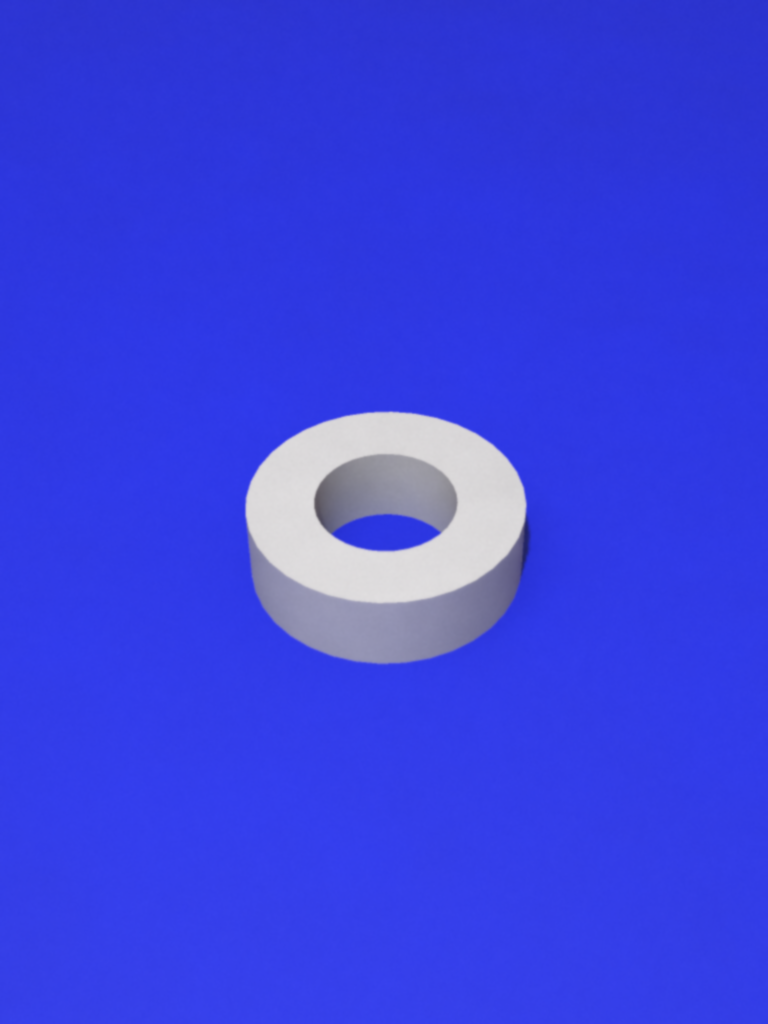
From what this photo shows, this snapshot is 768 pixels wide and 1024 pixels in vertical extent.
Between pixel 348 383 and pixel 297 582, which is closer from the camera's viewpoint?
pixel 297 582

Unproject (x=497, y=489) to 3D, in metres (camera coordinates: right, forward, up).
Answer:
(0.025, 0.335, 0.005)

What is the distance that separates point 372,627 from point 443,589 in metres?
0.017

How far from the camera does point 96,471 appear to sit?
370 millimetres

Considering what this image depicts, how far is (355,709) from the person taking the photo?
0.314m

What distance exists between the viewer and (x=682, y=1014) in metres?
0.263

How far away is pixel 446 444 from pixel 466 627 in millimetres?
47

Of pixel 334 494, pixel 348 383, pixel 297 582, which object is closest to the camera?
pixel 297 582

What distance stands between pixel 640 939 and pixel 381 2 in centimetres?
39.7

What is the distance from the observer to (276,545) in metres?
0.323

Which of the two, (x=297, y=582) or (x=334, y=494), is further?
(x=334, y=494)

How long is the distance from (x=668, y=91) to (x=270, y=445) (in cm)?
22.2

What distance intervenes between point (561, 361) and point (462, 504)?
84 millimetres

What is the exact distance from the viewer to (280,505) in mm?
332

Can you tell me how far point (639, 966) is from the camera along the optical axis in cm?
27.0

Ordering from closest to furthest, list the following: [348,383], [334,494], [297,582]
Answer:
[297,582] → [334,494] → [348,383]

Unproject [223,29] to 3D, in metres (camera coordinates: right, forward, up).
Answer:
(-0.059, 0.546, 0.176)

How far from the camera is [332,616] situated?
31.6cm

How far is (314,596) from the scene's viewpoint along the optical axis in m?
0.314

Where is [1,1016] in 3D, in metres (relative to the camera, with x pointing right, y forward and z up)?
(-0.067, 0.264, -0.089)

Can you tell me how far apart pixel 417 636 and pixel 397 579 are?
0.53 inches

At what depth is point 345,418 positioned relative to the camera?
1.160ft

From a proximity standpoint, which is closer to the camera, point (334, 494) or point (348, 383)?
point (334, 494)
